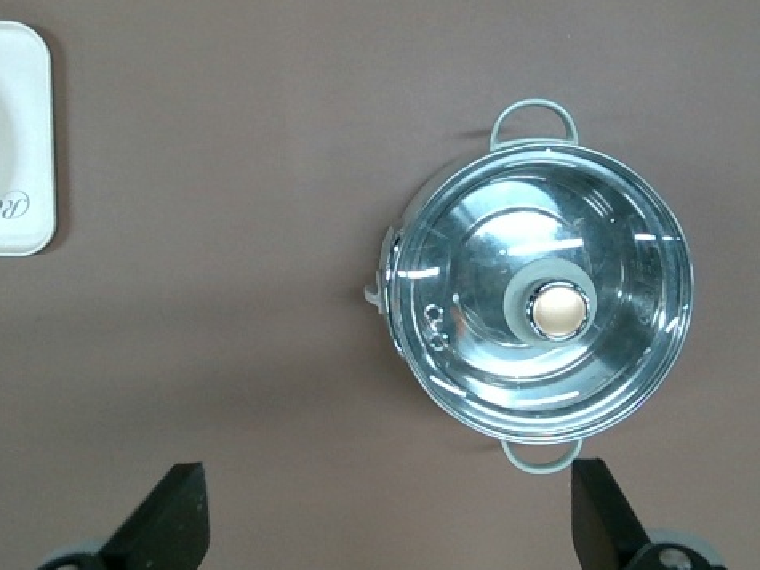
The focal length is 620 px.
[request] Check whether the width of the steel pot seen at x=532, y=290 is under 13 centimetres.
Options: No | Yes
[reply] No
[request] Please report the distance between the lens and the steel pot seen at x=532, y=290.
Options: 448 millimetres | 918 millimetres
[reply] 448 millimetres
